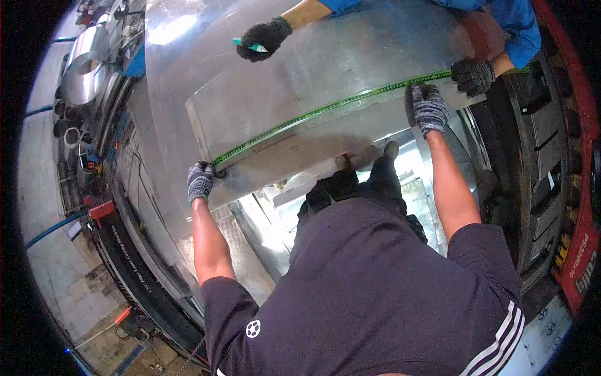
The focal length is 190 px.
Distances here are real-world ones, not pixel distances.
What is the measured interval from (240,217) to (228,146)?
1.333 metres

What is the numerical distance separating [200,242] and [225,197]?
0.824 feet

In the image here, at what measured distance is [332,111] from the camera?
485mm

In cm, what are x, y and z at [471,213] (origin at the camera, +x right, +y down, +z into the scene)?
(32.8, 6.2, 29.2)

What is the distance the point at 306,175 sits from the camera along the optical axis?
1457 millimetres

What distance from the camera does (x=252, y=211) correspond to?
1.665 m

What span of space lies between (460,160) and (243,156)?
1.606 metres

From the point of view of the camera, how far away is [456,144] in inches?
48.37

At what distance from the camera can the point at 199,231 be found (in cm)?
39.2

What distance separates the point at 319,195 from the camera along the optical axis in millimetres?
603

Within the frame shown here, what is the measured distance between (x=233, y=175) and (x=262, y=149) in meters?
0.134

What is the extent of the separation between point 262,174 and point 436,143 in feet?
1.597

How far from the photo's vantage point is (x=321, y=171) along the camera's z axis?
1460 millimetres

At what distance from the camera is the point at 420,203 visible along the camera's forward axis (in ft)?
4.336

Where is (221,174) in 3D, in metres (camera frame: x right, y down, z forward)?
(-0.297, -0.026, 0.580)

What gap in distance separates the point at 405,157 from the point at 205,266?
51.67 inches

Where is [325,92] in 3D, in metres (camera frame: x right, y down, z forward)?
(0.034, -0.244, 0.477)

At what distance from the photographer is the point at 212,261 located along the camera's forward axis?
1.137 ft
